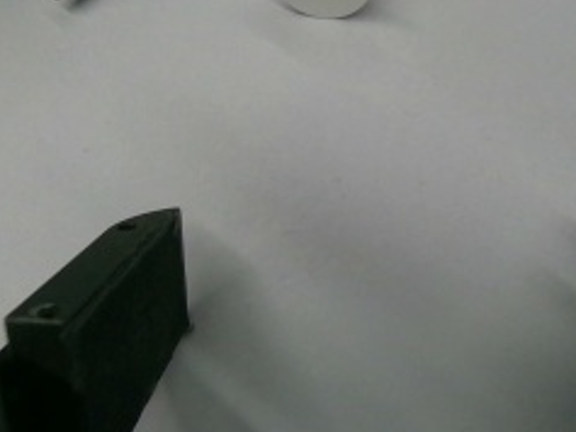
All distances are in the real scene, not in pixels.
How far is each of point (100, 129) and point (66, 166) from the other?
18 millimetres

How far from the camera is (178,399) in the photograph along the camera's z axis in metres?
0.095

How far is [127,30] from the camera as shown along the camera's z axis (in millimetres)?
141

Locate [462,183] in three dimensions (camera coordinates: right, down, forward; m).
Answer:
(0.038, -0.007, 0.111)

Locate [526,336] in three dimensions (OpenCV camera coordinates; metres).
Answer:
(0.045, 0.022, 0.095)

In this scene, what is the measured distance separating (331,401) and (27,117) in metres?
0.095

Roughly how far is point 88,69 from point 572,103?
119 mm

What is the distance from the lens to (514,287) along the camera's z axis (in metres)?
0.100

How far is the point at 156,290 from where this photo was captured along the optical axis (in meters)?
0.080

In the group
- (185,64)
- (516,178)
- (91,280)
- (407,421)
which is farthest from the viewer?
(185,64)

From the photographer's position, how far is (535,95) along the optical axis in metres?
0.121

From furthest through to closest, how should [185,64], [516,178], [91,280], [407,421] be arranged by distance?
[185,64] → [516,178] → [407,421] → [91,280]

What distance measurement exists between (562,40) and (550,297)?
71mm

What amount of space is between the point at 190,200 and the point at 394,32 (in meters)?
0.070

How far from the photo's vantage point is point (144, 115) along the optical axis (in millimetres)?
127

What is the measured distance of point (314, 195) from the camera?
0.371 feet

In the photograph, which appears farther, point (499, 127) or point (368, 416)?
point (499, 127)

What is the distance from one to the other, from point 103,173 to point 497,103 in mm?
89

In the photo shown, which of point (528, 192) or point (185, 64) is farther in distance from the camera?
point (185, 64)

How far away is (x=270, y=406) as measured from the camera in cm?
9.4

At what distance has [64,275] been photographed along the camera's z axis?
0.230 feet

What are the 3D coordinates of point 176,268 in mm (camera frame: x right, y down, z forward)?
(-18, 8, 87)

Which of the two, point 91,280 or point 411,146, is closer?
point 91,280
